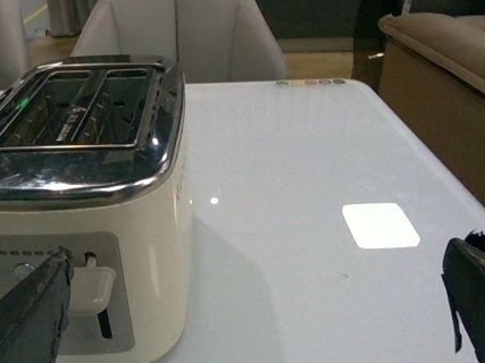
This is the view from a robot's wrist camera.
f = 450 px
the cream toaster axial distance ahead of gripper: 124mm
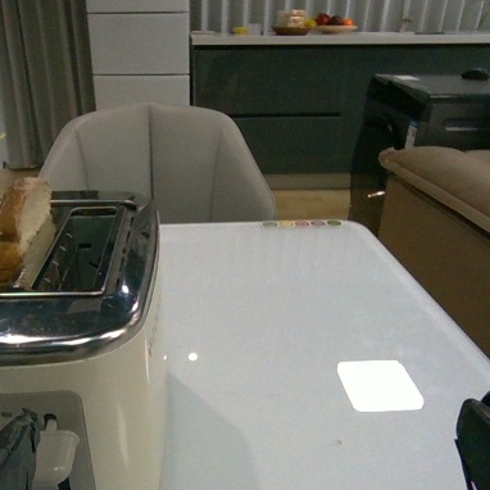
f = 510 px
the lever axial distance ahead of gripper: 104mm
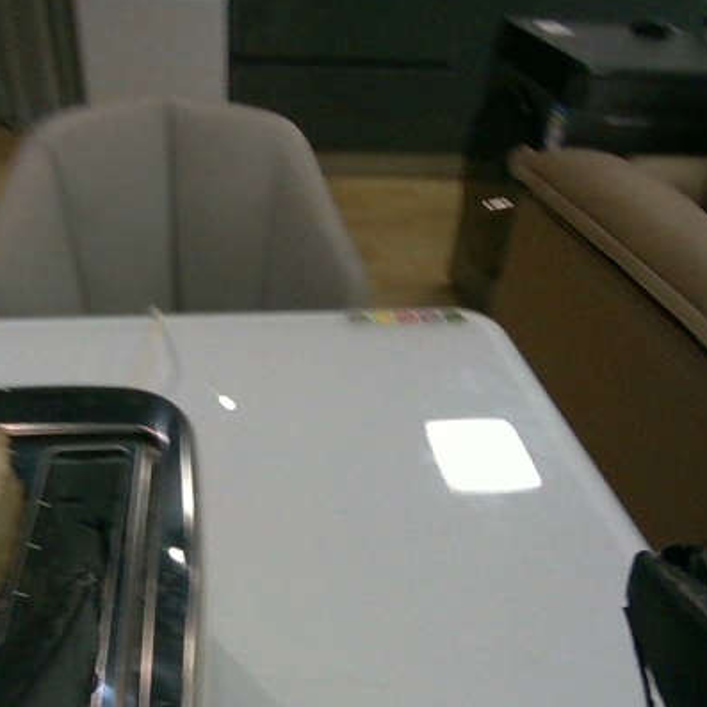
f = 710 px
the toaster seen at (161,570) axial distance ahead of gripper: 134mm
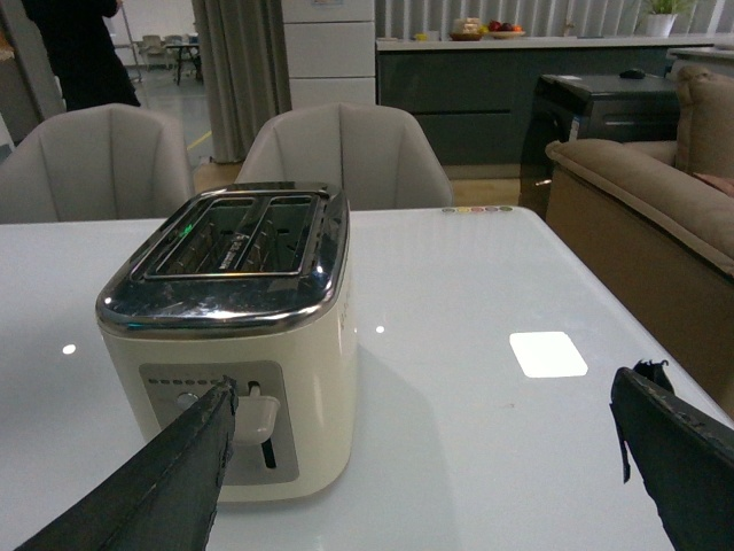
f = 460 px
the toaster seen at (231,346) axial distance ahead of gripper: 122mm
